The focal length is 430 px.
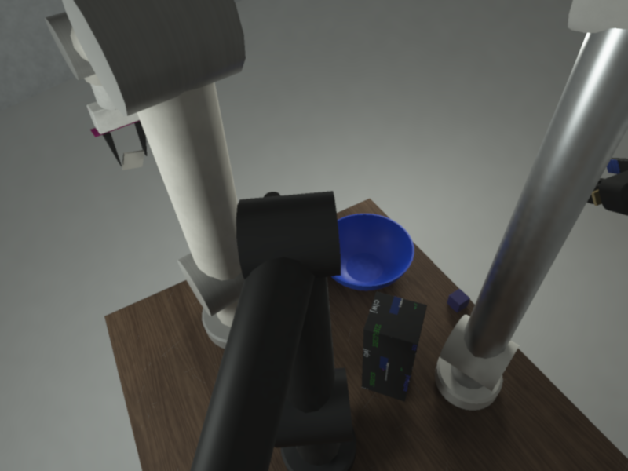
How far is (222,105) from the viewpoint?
8.615 ft

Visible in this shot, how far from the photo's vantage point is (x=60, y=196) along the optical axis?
84.12 inches

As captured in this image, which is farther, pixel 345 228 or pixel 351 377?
pixel 345 228

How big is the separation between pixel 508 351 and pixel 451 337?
0.254ft

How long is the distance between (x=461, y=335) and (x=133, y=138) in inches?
91.03

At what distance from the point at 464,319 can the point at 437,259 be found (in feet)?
3.597

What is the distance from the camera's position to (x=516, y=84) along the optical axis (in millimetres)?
2560

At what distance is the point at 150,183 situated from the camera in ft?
7.087

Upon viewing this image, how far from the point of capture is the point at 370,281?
0.871m

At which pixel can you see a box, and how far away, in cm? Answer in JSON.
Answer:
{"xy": [391, 345], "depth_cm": 58.9}

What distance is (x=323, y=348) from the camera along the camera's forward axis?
0.469m

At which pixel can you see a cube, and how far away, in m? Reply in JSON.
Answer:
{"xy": [458, 300], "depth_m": 0.800}

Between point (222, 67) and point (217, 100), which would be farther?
point (217, 100)

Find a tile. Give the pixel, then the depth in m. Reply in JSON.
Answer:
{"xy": [133, 159], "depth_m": 1.060}

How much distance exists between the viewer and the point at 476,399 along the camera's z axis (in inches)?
26.25

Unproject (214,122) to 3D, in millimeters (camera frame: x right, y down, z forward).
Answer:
(-105, -120, 454)

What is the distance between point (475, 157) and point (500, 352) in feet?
5.599

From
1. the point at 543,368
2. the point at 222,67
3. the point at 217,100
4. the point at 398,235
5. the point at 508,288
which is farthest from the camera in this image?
the point at 543,368

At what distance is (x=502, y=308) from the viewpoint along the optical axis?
53.5cm

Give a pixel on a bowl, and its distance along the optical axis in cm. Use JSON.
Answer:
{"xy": [372, 251], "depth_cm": 92.2}

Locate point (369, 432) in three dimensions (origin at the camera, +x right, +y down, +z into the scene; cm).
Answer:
(8.8, 31.2, 67.9)
